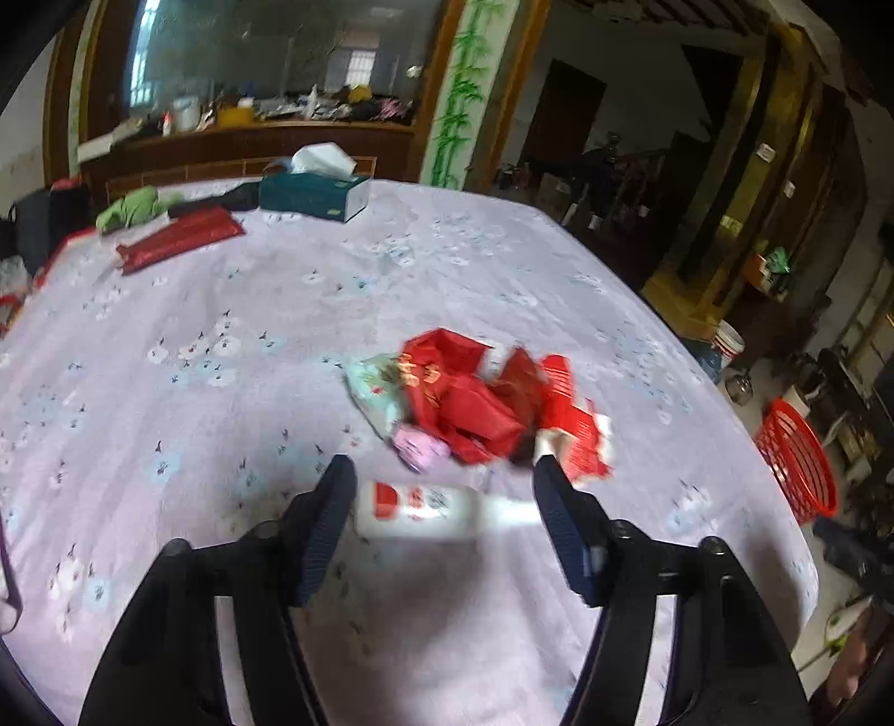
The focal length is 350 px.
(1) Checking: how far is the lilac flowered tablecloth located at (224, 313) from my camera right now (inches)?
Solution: 9.8 inches.
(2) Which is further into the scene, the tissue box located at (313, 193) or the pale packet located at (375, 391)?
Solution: The tissue box.
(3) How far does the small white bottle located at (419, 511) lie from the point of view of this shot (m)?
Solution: 0.151 metres.
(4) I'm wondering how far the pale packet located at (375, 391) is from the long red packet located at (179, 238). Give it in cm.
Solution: 33.8 centimetres.
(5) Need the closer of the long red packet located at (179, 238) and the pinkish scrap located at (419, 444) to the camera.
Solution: The pinkish scrap.
